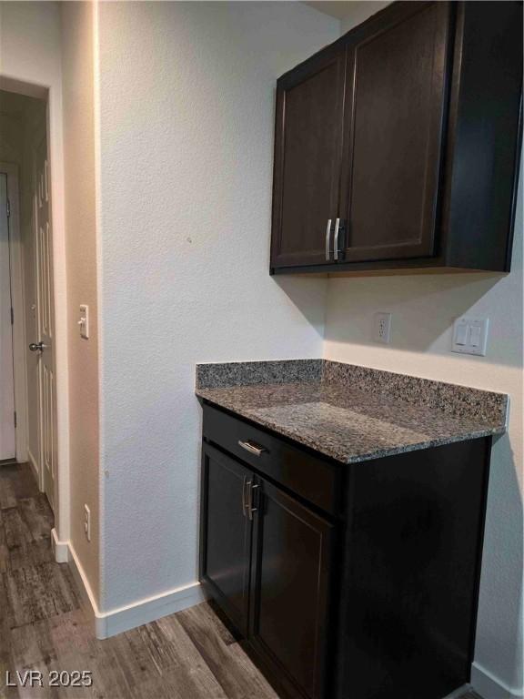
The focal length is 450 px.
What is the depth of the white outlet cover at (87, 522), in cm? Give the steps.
Edges: (87, 504), (87, 540)
Physical size ≈ 14.6 cm
Apparent size = 540 - 504 = 36 px
Distance from the camera = focal length * physical size / apparent size = 450 * 14.6 / 36 = 182.5 cm
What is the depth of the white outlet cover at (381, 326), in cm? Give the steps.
Edges: (383, 312), (381, 344)
Physical size ≈ 12.4 cm
Apparent size = sqrt((383 - 381)^2 + (344 - 312)^2) = 32 px
Distance from the camera = focal length * physical size / apparent size = 450 * 12.4 / 32 = 174.4 cm
